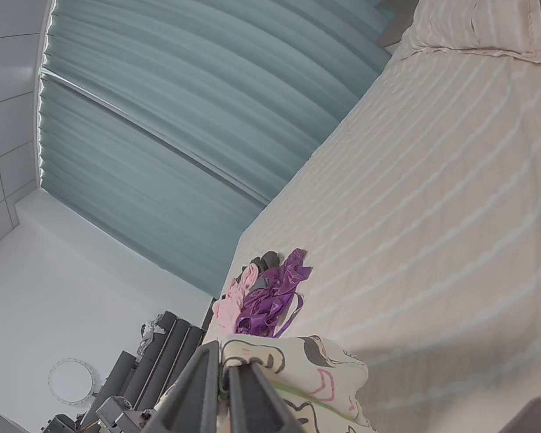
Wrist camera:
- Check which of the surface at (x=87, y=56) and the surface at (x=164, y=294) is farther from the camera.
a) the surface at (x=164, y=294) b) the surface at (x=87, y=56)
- a) the surface at (x=164, y=294)
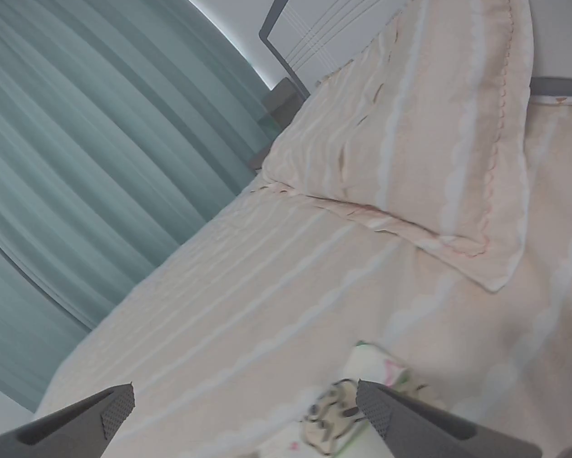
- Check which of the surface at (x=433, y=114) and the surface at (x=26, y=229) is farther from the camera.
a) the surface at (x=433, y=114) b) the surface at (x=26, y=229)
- b) the surface at (x=26, y=229)
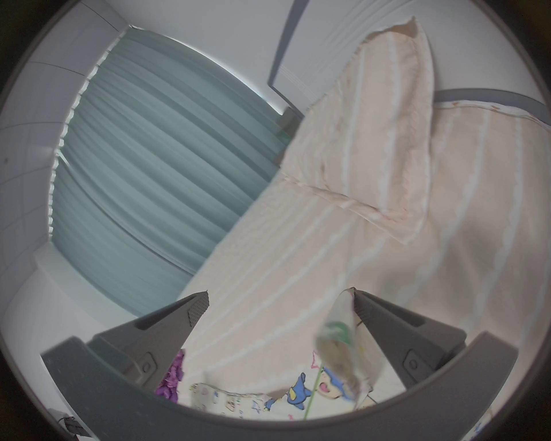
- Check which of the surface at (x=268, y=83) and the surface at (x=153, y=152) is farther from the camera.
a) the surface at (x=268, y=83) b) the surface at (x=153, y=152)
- b) the surface at (x=153, y=152)
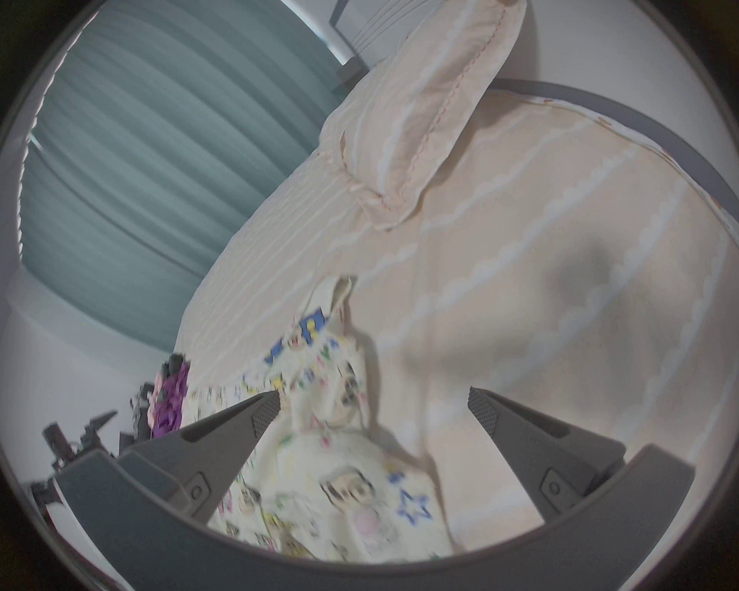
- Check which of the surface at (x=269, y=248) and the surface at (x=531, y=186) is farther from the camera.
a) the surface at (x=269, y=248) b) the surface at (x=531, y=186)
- a) the surface at (x=269, y=248)
